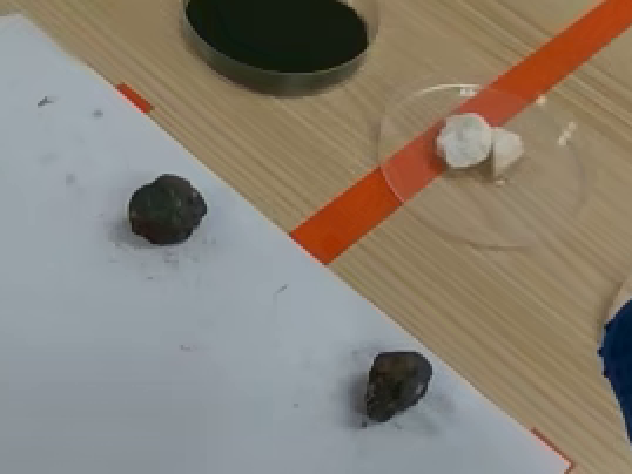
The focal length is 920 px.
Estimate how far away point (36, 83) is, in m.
0.379
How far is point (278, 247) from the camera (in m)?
0.351
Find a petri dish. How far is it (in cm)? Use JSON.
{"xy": [475, 207], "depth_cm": 37.7}
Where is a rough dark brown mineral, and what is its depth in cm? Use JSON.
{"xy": [165, 207], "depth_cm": 33.2}
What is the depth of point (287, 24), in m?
0.418
